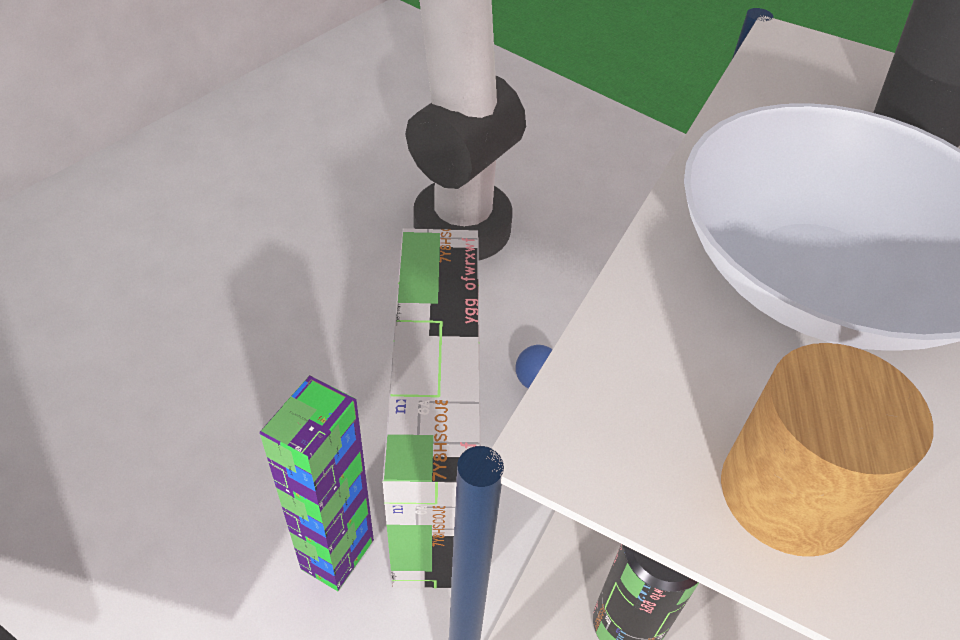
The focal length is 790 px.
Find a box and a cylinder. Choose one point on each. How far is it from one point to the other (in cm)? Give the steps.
Box: at (431, 401), depth ≈ 52.4 cm
Cylinder: at (824, 448), depth ≈ 26.0 cm
Gap across the image ≈ 14.5 cm
Depth gap = 52.4 - 26.0 = 26.4 cm
Total distance = sqrt(gap across the image^2 + depth gap^2) = sqrt(14.5^2 + 26.4^2) = 30.1 cm
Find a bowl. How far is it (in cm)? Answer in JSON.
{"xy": [833, 222], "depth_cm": 42.0}
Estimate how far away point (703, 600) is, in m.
0.61
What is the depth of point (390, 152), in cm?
96.0
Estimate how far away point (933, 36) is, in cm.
42.8
